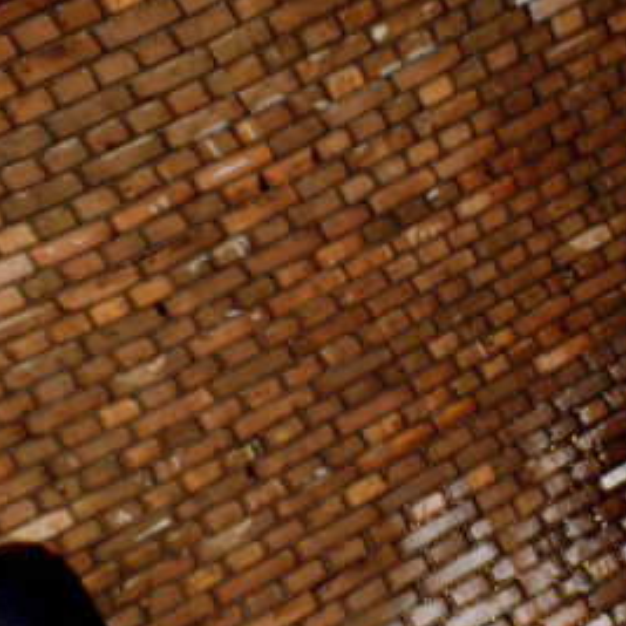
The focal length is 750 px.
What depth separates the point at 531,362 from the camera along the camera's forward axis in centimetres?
300

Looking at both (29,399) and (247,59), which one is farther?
(29,399)

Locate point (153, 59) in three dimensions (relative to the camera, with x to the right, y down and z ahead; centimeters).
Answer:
(-45, -77, 237)

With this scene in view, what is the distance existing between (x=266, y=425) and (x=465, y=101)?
1469mm

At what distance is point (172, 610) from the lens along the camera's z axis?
315 centimetres

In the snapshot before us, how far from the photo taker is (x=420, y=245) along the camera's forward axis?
9.47 ft

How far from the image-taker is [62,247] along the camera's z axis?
2709 mm

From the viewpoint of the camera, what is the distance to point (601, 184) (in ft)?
9.26

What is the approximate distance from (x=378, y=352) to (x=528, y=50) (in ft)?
4.25

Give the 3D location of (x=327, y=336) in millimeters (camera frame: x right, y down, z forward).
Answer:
(79, 86, 2997)

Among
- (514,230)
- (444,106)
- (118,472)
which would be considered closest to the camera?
(444,106)

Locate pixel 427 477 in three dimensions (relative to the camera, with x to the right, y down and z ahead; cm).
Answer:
(49, 67, 308)

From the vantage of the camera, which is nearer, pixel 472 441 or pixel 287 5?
pixel 287 5

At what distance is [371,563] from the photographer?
3.10m

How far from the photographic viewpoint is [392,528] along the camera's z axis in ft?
10.2

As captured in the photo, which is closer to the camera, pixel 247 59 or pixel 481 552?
pixel 247 59

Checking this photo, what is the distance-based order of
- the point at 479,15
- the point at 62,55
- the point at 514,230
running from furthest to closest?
the point at 514,230 > the point at 479,15 > the point at 62,55

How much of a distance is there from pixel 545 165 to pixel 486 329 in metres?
0.70

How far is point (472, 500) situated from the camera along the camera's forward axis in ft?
10.0

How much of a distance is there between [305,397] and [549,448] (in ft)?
3.35

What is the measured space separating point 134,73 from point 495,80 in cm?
120

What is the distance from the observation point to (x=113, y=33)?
7.51ft

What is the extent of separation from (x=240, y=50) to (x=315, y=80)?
0.86 feet
